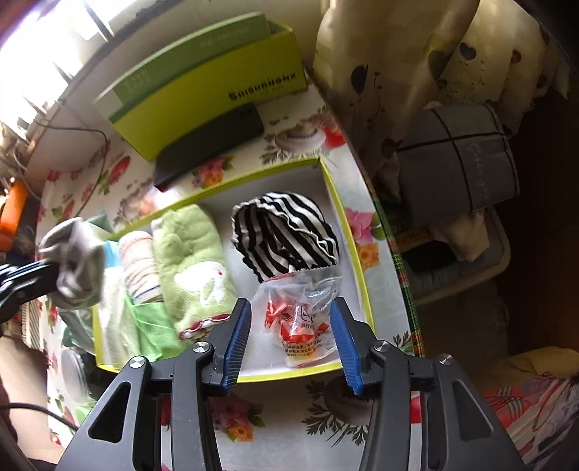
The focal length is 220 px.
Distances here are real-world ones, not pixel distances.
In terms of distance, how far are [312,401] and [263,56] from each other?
1.185 feet

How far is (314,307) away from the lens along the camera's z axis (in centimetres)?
14.1

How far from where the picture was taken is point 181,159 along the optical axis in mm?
250

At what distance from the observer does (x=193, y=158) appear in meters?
0.244

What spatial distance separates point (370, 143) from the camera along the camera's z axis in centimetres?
31.9

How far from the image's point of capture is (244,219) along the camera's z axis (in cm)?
16.7

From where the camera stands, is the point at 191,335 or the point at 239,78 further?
the point at 239,78

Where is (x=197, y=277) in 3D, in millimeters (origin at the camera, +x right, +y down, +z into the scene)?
(-68, 23, 154)

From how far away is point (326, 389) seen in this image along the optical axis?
0.462ft

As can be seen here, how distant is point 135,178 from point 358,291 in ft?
1.162

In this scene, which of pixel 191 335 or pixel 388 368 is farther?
pixel 191 335

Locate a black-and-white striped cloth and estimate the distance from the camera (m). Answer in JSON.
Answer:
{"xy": [286, 232], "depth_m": 0.157}

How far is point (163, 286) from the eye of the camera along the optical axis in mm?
154

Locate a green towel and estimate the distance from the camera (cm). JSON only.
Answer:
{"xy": [192, 254], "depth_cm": 16.6}

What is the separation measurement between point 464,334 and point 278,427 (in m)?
0.621

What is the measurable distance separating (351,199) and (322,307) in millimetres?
94

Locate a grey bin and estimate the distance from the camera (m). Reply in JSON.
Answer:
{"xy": [456, 163], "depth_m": 0.325}

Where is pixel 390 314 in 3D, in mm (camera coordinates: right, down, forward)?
(73, 49, 143)

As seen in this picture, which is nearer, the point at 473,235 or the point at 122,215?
the point at 122,215

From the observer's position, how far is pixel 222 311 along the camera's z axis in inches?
5.67
